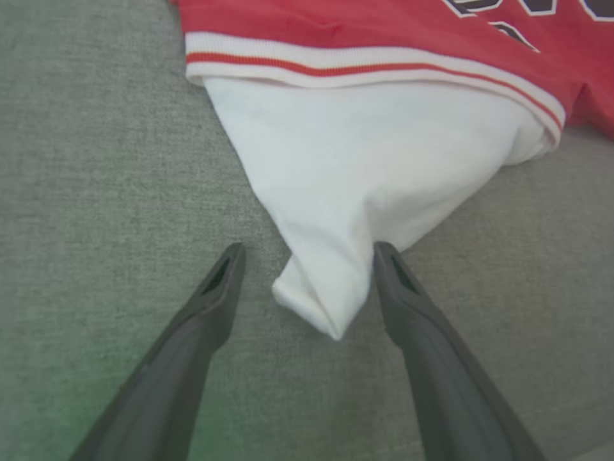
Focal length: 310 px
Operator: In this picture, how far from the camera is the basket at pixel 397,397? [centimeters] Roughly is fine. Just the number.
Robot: No basket in view.
Operator: Please report the distance between the lens and pixel 161,232. [centimeters] Roughly is fine. Just the number.
Robot: 12
Operator: Give a pixel on a white sleeve, and its distance along the optical axis in centimeters.
Robot: 357,179, 12 cm
Operator: please estimate depth for pixel 568,323
[centimeters] Roughly is fine. Just the number.
Robot: 16
